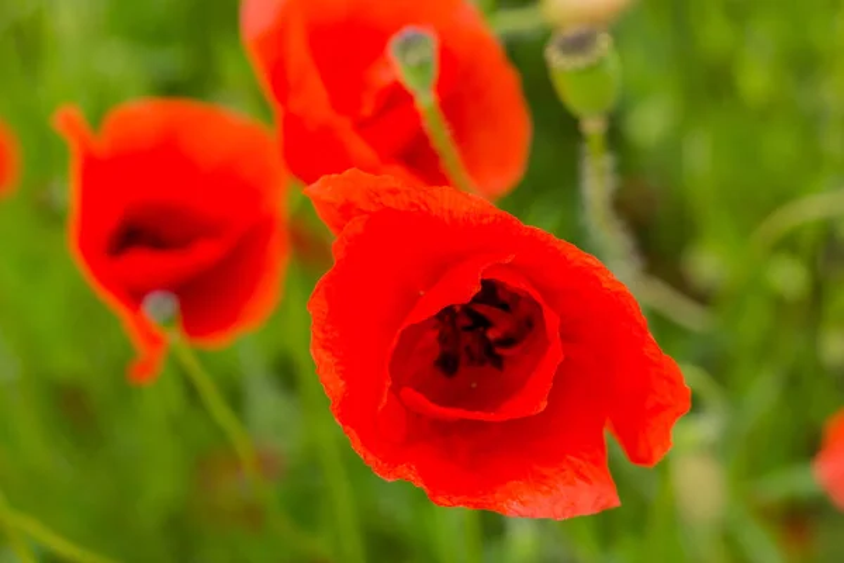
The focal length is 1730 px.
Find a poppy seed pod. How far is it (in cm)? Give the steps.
Location: (584, 71)
Endpoints: (571, 30), (598, 116)
Apparent span = √((598 − 571)² + (116 − 30)²) = 90 px
Physical span ≈ 1.6 cm
Distance = focal length × physical span / apparent span = 1730 × 1.6 / 90 = 30.8 cm
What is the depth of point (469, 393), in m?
0.306
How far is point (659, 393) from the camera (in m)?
0.277
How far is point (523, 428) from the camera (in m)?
0.291
